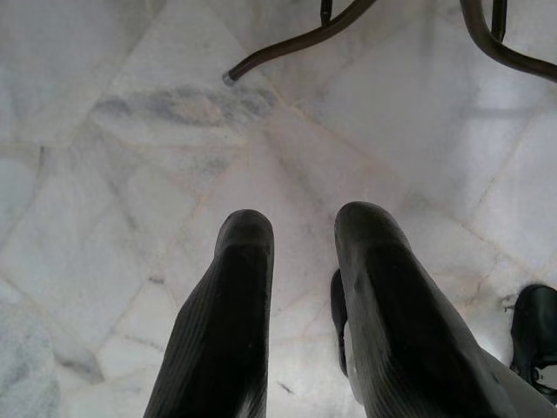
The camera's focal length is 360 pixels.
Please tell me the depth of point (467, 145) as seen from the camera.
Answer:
63.9 cm
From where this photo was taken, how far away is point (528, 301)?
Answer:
60.6 cm
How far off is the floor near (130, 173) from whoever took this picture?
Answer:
72.9 cm
